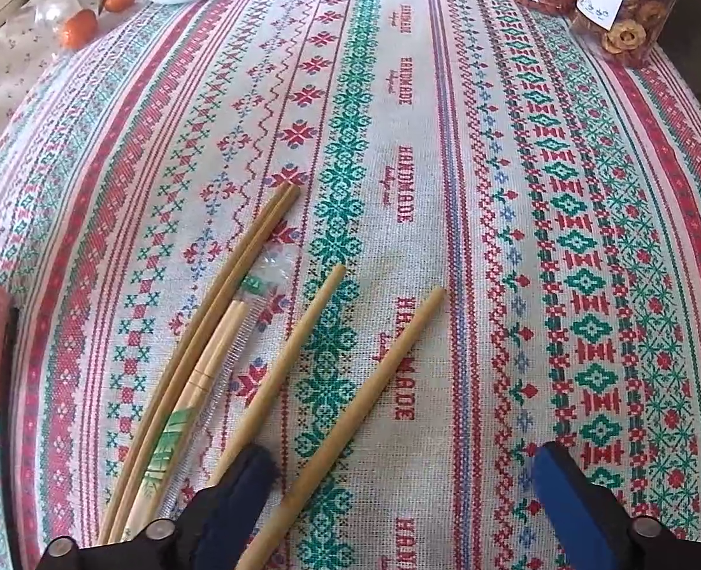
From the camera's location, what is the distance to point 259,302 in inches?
5.21

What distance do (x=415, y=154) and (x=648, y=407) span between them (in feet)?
0.435

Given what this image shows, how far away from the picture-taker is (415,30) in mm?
199

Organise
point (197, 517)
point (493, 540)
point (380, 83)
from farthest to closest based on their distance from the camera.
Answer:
point (380, 83), point (493, 540), point (197, 517)

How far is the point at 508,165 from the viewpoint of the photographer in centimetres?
14.8

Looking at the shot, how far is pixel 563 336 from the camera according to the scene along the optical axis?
11.7 cm

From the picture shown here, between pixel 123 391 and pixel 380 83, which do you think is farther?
pixel 380 83

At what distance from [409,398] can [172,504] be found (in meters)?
0.090

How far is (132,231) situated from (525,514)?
191mm

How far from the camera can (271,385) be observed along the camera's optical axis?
120mm

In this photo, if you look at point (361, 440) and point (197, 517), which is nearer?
point (197, 517)

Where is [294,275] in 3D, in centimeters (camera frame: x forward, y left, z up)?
(13.8, 2.0, 0.3)

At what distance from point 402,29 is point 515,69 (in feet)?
0.237

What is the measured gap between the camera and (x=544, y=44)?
0.188 meters

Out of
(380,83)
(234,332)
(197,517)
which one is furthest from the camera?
(380,83)

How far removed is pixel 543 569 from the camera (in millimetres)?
85

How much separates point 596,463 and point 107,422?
0.177m

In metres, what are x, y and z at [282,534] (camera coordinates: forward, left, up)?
(0.102, 0.023, -0.075)

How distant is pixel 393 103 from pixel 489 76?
5.6 cm

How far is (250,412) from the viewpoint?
0.384 feet

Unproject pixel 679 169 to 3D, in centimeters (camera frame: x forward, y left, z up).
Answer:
(14.1, -16.0, 6.7)

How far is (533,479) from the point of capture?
0.098 metres

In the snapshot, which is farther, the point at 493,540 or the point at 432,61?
the point at 432,61
